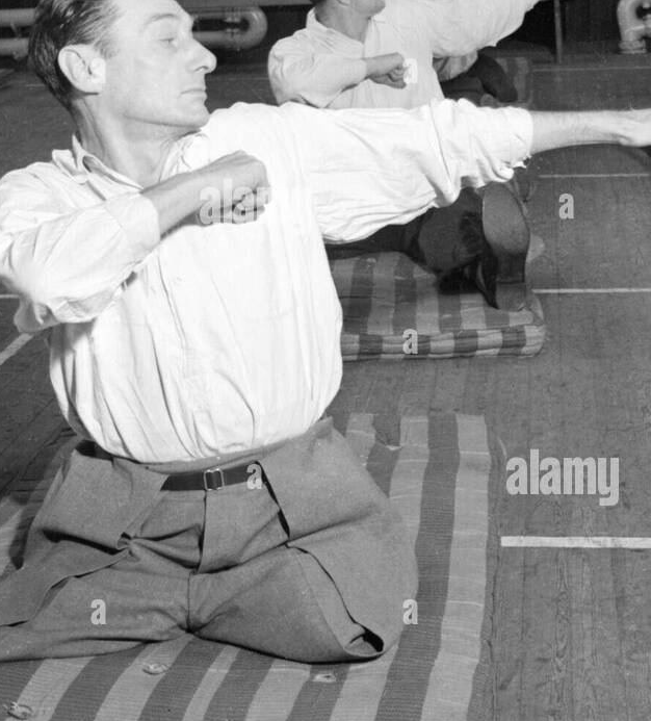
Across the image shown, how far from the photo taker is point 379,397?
404cm

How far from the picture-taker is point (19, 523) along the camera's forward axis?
3035mm

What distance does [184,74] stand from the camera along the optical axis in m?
2.48

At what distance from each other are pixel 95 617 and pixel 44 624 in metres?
0.07

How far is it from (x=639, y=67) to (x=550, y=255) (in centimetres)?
465

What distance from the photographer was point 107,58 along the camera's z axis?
2.48 metres

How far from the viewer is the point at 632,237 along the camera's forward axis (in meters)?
5.58

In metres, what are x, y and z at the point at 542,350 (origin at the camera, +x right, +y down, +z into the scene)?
(0.53, -0.03, 4.37)

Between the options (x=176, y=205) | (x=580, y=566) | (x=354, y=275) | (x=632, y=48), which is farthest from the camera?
(x=632, y=48)

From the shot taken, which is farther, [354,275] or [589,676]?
[354,275]

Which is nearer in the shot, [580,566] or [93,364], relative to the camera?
[93,364]

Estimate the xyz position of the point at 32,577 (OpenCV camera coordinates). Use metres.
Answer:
(-0.41, 0.31, 2.52)

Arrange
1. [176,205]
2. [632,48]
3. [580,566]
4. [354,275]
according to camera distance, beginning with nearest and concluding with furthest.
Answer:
[176,205] → [580,566] → [354,275] → [632,48]

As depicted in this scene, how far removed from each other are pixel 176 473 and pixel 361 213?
477 millimetres

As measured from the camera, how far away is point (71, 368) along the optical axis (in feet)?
8.24

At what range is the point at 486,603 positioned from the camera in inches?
106

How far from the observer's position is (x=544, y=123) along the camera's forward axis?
8.15ft

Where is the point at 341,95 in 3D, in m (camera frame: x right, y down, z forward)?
(0.05, -0.75, 5.00)

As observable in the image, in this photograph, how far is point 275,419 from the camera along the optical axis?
2510 mm

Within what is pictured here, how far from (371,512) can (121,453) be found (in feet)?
1.24

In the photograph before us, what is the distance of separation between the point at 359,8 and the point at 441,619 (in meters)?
2.62

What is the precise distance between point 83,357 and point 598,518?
1189mm
